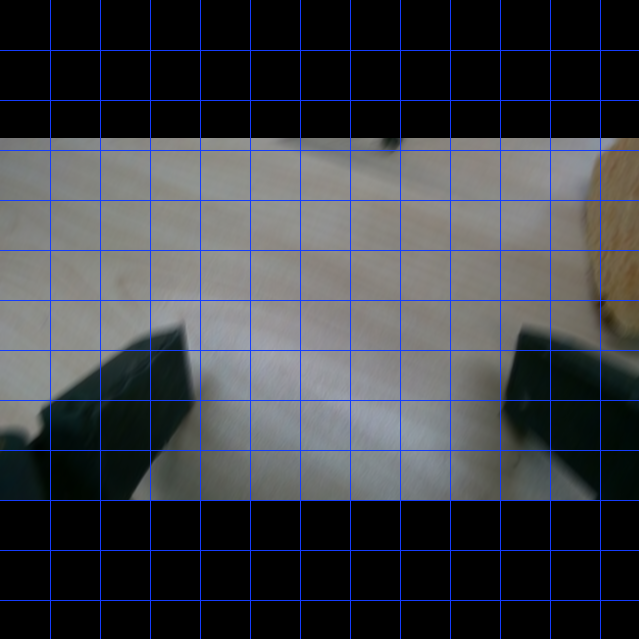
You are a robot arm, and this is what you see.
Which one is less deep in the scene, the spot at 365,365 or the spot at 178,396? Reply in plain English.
It's the spot at 178,396.

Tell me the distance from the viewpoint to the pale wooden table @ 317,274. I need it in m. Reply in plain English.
Roughly 0.116 metres.

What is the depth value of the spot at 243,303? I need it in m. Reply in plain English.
Roughly 0.111 metres from the viewpoint.

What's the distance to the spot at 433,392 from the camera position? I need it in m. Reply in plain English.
0.096 metres or so.

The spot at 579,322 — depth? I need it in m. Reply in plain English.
0.106 metres or so.

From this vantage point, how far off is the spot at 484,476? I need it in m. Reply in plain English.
Estimated at 0.086 metres.

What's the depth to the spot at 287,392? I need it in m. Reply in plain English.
Roughly 0.097 metres from the viewpoint.

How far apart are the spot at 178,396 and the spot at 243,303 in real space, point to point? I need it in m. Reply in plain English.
~0.042 metres

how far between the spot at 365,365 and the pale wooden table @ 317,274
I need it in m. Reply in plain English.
Straight line: 0.037 metres.

